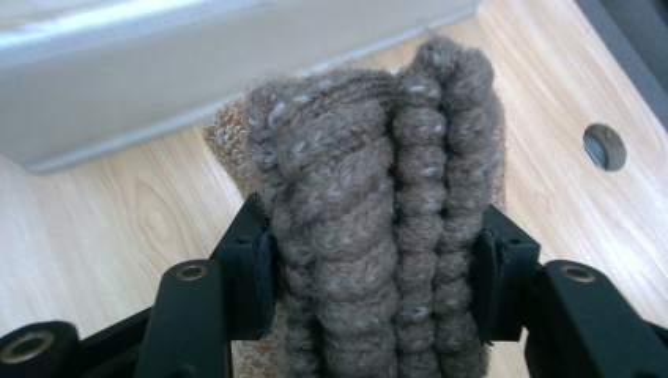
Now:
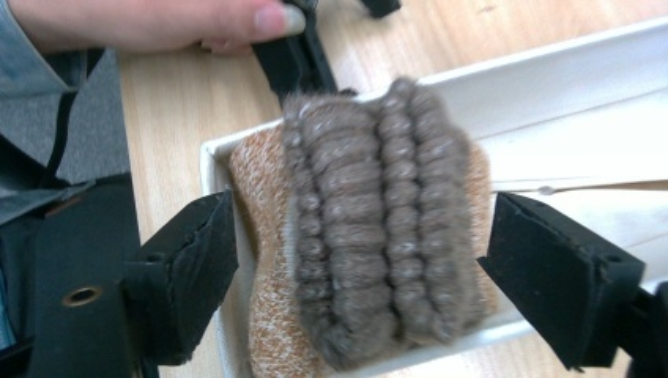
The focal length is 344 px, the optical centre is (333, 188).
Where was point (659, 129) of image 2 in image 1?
out of view
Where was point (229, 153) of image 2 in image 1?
moved
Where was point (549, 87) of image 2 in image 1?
out of view
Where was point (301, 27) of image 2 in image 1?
moved
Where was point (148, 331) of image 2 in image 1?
on the gripper
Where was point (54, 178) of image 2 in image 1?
out of view
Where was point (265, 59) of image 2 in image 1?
moved
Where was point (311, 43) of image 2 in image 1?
moved
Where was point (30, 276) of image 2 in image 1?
out of view
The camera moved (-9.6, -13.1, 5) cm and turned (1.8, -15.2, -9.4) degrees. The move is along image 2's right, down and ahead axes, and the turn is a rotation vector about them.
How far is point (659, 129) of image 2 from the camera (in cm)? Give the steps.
Match in image 1: out of view, so can't triangulate
Depth by eye ≈ 24.0 cm
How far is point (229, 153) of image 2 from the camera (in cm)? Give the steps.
Match in image 1: it moved, so can't triangulate
Depth by eye ≈ 14.4 cm
